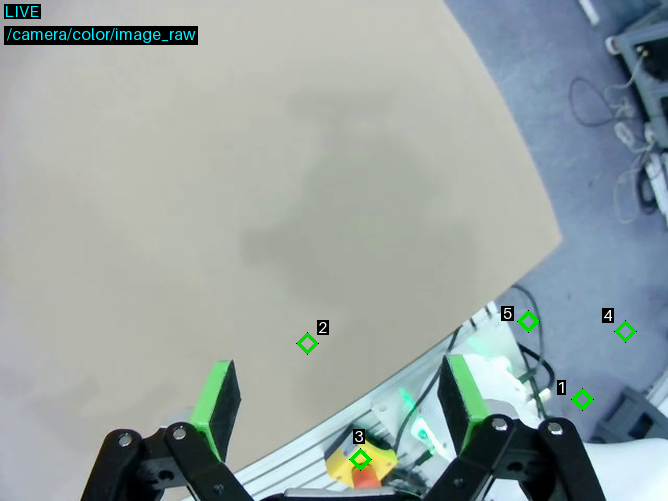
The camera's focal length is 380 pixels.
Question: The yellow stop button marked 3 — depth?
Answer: It's roughly 0.481 m from the lens.

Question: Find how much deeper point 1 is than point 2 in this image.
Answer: My estimate is 1.321 m.

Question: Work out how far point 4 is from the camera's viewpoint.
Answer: Roughly 1.635 m from the viewpoint.

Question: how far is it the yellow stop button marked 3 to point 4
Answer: I get 1.966 m.

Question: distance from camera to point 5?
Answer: 1.467 m or so.

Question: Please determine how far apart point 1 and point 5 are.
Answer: Somewhere around 0.763 m.

